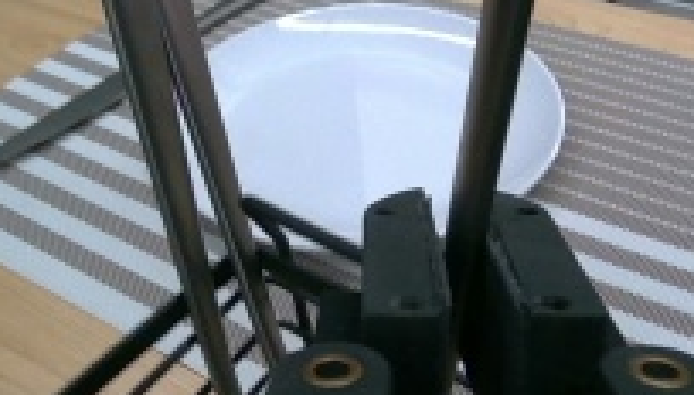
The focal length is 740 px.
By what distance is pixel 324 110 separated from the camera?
0.40m

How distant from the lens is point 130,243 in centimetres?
33.8

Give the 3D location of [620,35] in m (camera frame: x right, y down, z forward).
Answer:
(0.165, -0.097, 0.438)

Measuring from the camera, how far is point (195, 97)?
14.6 centimetres

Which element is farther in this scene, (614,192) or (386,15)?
(386,15)

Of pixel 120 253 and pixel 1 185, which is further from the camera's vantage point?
pixel 1 185

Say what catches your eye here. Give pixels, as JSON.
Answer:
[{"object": "utensil handle", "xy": [501, 22]}]

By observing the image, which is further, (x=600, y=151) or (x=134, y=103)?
(x=600, y=151)

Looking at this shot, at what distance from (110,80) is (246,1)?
110mm

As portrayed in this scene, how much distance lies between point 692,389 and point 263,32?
1.304 ft

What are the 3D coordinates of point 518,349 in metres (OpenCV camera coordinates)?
(0.018, 0.016, 0.076)

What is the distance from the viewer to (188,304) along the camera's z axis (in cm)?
14.7

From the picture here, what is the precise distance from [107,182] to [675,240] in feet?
0.88

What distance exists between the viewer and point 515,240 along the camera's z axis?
0.294 ft

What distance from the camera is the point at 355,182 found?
353 mm

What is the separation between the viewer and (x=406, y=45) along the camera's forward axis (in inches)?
16.95

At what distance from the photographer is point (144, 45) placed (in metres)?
0.13

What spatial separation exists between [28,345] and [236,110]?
0.16 metres
